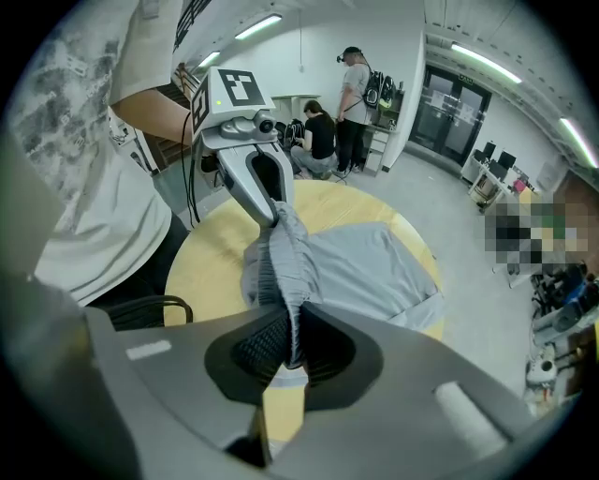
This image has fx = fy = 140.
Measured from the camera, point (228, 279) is 236 millimeters away.
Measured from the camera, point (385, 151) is 1648 millimeters away.
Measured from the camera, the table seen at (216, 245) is 287 millimeters away.
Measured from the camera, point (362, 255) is 259 millimeters away.
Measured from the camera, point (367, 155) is 1832 millimeters away.
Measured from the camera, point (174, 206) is 1581 millimeters away.
